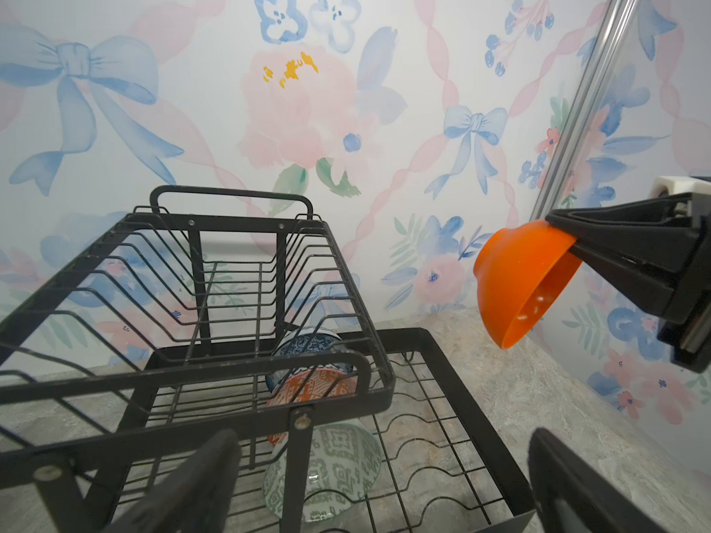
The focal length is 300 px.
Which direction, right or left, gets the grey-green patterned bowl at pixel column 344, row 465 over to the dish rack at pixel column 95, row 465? Left.
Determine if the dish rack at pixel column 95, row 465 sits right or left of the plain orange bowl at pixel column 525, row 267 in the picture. Left.
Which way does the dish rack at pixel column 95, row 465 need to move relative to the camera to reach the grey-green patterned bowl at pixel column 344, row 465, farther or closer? Farther.
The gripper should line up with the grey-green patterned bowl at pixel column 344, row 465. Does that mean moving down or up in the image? Down.
